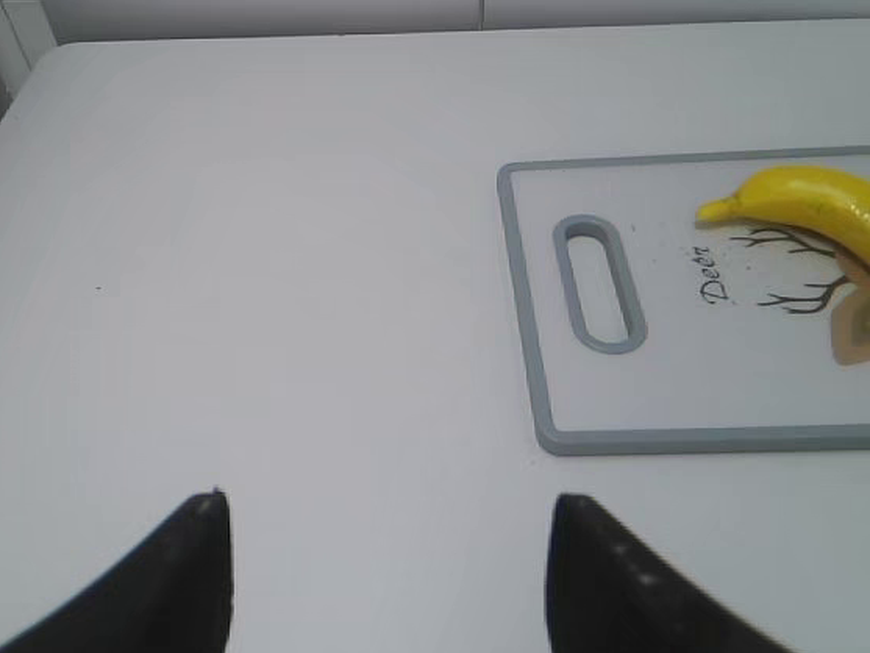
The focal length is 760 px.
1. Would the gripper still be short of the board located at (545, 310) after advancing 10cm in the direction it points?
yep
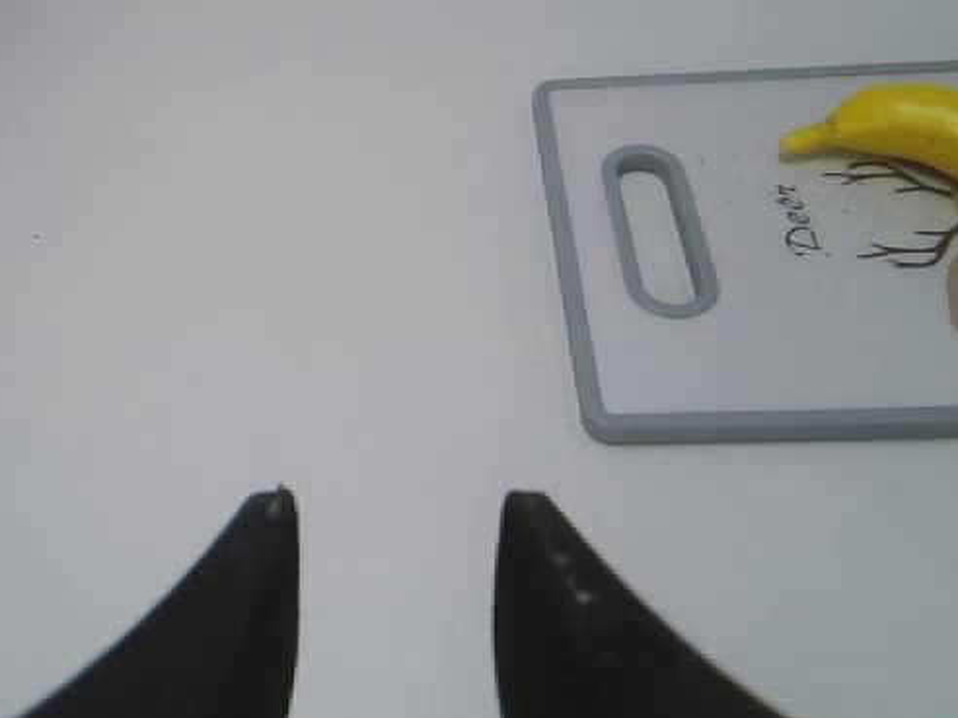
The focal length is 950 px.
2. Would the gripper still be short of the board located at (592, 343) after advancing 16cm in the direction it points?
yep
